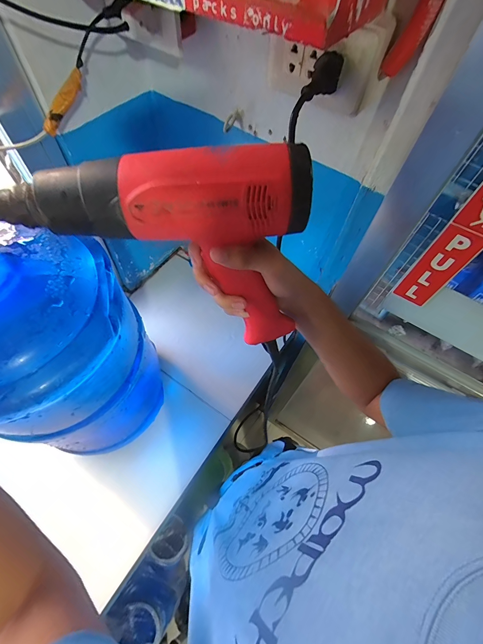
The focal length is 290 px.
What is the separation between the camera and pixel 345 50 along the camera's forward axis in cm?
29.2

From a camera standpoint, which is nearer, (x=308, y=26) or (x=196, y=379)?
(x=308, y=26)

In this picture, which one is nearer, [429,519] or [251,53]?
[429,519]

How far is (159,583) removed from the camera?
883 millimetres

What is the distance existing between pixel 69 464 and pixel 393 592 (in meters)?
0.614

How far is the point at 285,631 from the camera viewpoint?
0.181 meters

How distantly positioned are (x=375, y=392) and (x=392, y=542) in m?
0.241

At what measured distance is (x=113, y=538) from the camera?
0.542m

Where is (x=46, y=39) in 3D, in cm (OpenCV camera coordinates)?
(-24.0, -34.7, 36.0)

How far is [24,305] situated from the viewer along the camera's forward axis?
0.287 metres

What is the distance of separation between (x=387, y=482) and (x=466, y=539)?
7.0 centimetres

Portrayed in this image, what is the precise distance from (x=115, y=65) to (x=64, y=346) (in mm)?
458

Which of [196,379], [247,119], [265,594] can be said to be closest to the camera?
[265,594]

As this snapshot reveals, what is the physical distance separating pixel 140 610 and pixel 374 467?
91.9cm

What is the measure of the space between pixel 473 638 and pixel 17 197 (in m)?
0.392

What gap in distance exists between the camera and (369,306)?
6.537 feet

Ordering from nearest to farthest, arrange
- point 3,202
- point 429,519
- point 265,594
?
point 429,519, point 265,594, point 3,202

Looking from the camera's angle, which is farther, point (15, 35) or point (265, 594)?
point (15, 35)

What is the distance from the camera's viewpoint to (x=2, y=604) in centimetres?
21.4

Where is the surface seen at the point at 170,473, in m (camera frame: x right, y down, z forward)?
(-0.143, 0.307, 0.596)

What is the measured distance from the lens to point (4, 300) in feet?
0.933

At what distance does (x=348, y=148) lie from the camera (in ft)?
1.290

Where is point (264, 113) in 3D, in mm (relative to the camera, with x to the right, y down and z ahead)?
(34, -311, 438)
